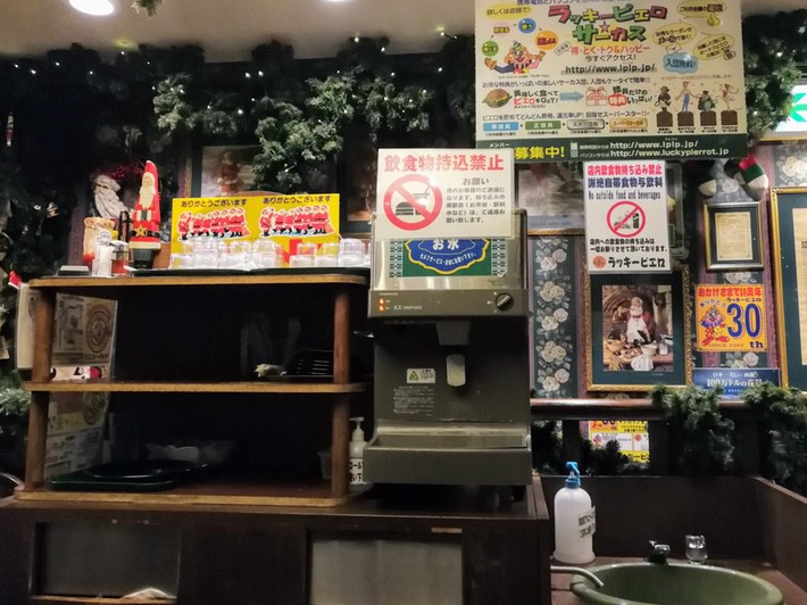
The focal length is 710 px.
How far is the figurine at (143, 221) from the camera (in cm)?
182.3
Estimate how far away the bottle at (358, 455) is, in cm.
168.6
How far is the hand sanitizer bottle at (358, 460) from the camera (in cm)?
168.6
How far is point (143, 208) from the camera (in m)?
1.785
